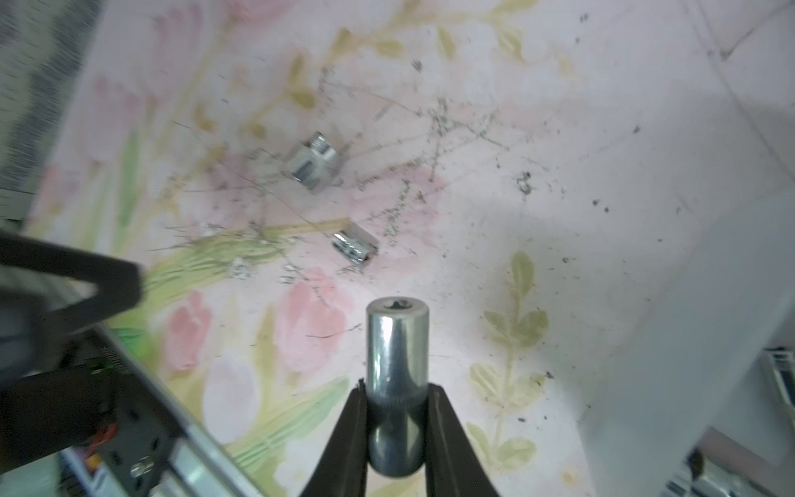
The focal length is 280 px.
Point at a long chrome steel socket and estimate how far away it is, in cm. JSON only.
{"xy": [396, 382], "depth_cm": 7.9}
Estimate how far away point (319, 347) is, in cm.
20.6
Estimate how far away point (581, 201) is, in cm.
16.1
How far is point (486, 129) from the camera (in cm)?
18.2
